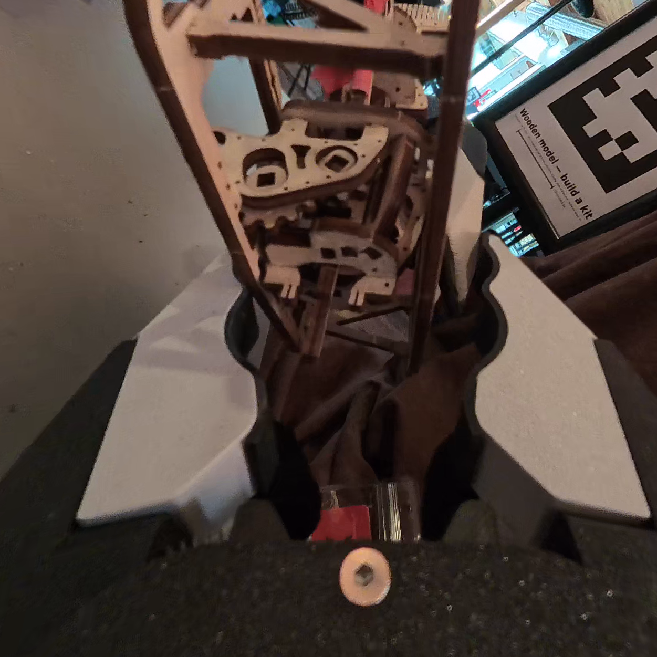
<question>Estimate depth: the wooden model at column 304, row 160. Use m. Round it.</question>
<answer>0.09</answer>
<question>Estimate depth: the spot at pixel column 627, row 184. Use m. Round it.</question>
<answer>0.43</answer>
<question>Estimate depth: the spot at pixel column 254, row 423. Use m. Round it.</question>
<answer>0.08</answer>
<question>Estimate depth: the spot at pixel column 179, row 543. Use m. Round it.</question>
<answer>0.07</answer>
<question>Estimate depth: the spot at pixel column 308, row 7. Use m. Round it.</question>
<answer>0.07</answer>
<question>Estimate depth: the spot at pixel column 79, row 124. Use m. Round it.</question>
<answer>0.24</answer>
